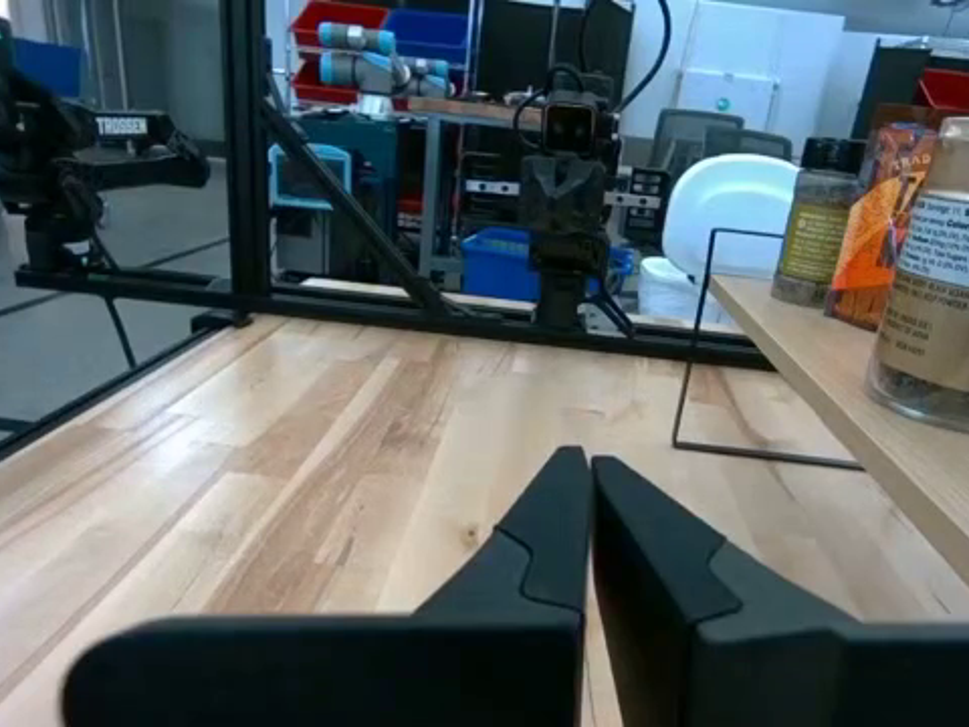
Q: Robot, how far forward along the gripper's axis is the lid at (832, 154) from your fingertips in mm? Reply in plain English.
A: Around 334 millimetres forward.
Q: Distance and direction, both horizontal and vertical, from the gripper's aim to the lid at (832, 154) in mm? Reply in plain English.
A: Jog 180 millimetres to the right and 39 millimetres up.
